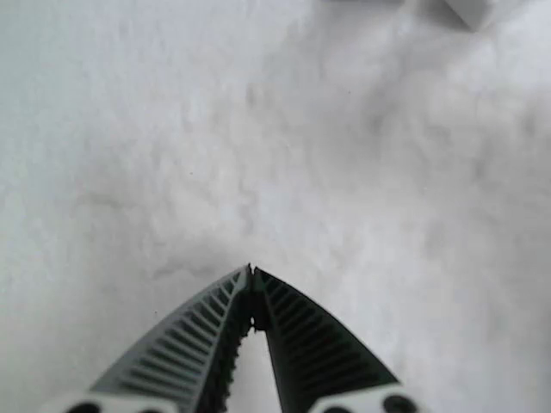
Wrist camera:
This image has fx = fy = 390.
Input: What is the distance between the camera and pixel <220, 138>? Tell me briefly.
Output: The z-distance from the camera to pixel <220, 138> is 178 mm.
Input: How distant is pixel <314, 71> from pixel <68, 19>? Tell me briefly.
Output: Straight-line distance, pixel <68, 19> to pixel <314, 71>: 140 mm.
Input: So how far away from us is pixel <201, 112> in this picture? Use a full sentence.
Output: From the look of it, pixel <201, 112> is 182 mm from the camera.
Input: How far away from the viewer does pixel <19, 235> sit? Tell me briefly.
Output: Looking through the camera, pixel <19, 235> is about 201 mm away.
